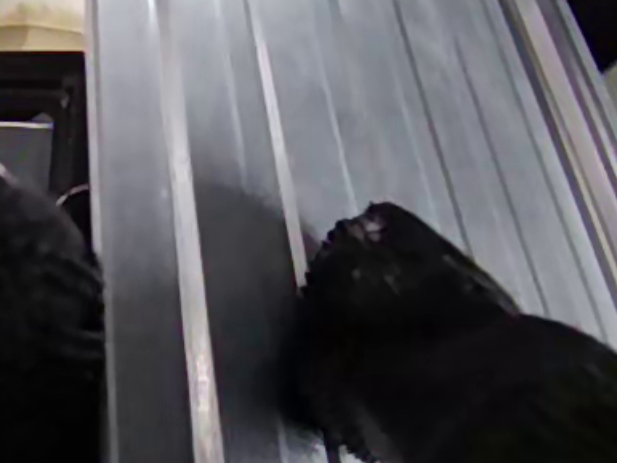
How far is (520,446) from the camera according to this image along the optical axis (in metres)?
0.070

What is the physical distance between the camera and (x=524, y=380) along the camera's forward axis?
2.95 inches

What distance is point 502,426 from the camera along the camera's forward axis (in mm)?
72

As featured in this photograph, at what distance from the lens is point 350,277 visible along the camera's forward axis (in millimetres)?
106

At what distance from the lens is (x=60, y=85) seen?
0.965 ft

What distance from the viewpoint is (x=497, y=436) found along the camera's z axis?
7.2 cm

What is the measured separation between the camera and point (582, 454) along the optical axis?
0.067 metres

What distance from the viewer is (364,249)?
106mm

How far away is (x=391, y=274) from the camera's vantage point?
10.1 cm
